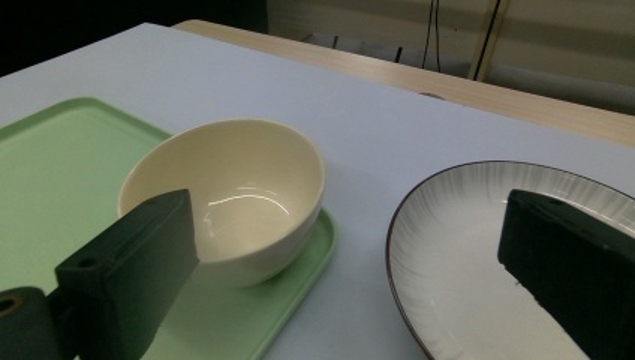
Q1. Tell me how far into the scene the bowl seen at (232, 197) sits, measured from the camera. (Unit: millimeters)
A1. 259

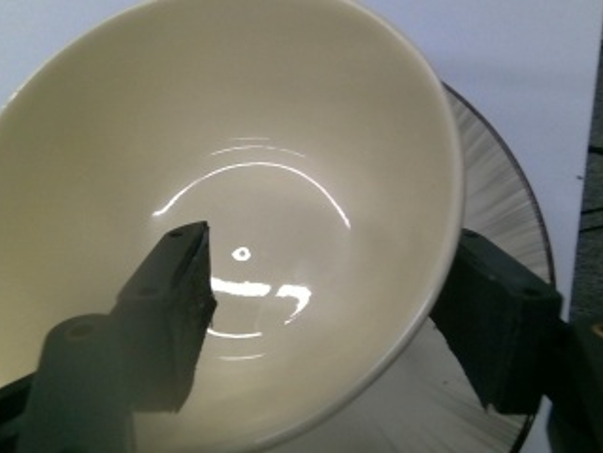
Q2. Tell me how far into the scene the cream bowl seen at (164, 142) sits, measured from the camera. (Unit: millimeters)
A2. 142

